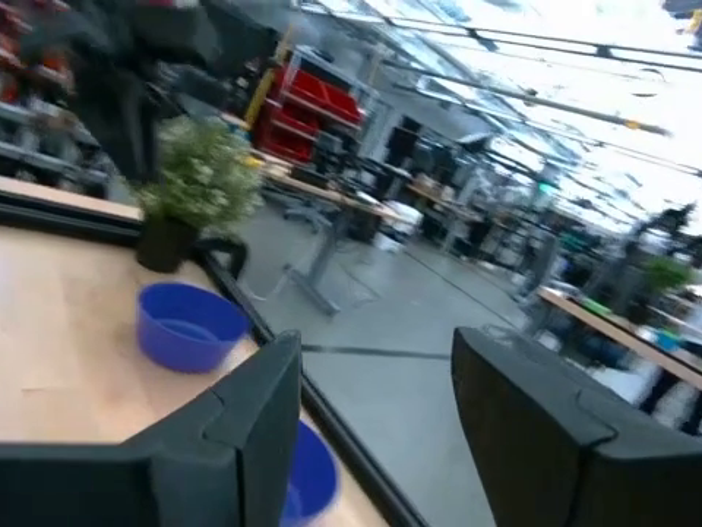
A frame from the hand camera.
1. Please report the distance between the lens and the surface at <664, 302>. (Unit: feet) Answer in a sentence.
The camera is separated from the surface at <664, 302> by 9.0 ft.
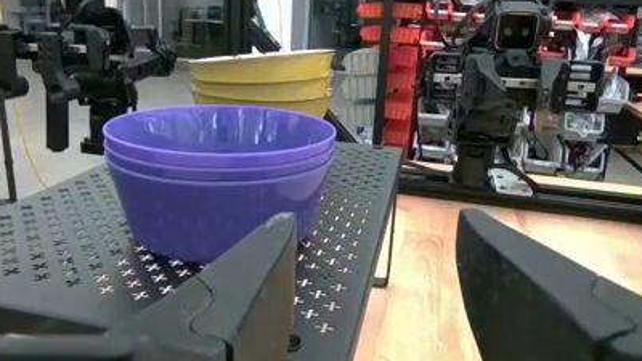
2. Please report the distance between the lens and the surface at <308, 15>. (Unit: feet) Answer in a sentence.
The camera is separated from the surface at <308, 15> by 16.6 ft.
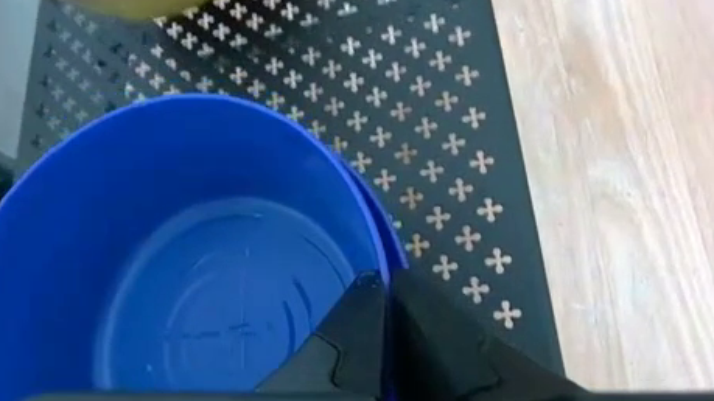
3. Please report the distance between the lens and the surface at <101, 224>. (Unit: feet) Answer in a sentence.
The camera is separated from the surface at <101, 224> by 0.5 ft.
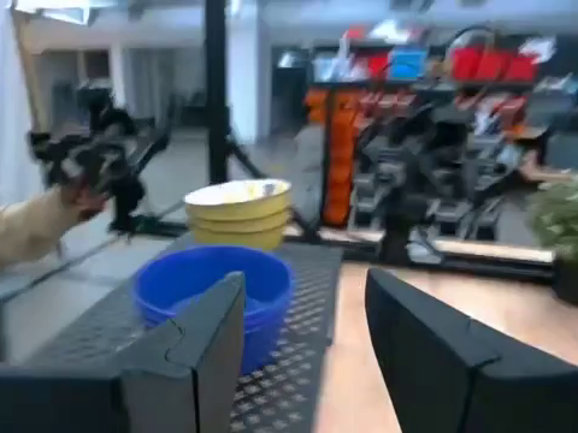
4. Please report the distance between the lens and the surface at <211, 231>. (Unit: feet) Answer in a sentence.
The camera is separated from the surface at <211, 231> by 1.4 ft.
